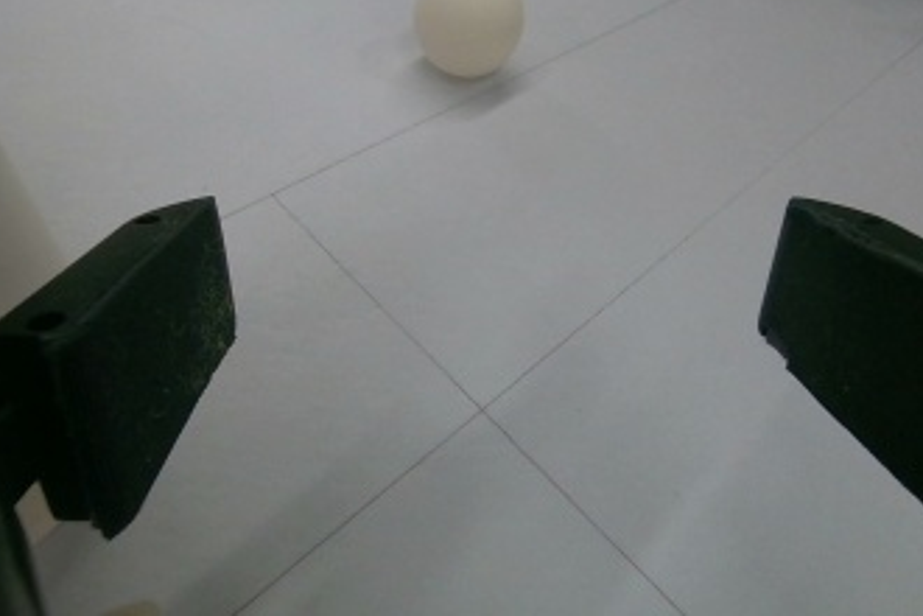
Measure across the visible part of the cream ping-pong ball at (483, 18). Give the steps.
True size ~ 3.7 cm
Edges: (415, 18), (521, 18)
Size in pixels = 521 - 415 = 106 px
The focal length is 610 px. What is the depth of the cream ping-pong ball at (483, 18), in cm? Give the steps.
Distance = focal length * true size / size in pixels = 610 * 3.7 / 106 = 21.3 cm
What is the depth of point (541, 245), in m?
0.178
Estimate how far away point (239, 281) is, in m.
0.160
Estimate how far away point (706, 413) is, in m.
0.149
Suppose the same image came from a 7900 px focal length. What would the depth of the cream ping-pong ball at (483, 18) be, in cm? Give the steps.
Distance = focal length * true size / size in pixels = 7900 * 3.7 / 106 = 275.8 cm
